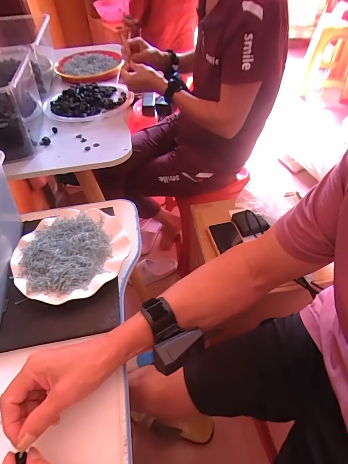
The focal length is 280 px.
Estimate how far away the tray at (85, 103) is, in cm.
76.9
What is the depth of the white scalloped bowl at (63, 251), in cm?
47.7
